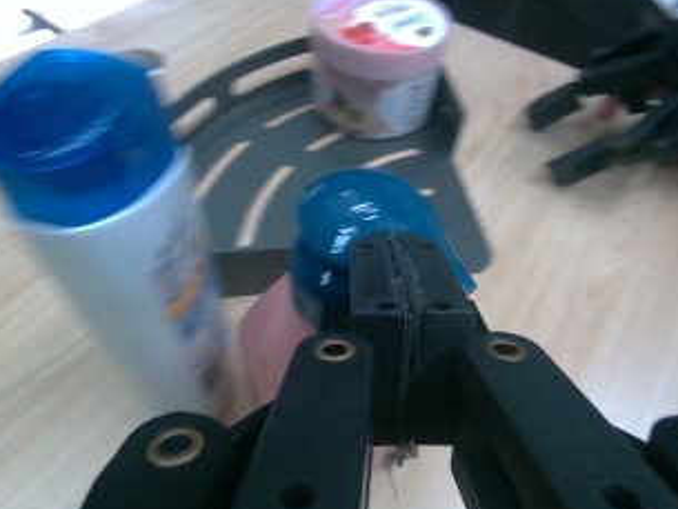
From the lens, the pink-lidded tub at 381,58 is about 12.0 inches away.
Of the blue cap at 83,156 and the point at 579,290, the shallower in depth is the blue cap at 83,156.
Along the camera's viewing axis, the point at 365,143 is 14.0 inches out.
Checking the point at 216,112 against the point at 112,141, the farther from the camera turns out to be the point at 216,112.
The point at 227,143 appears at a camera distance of 13.7 inches.
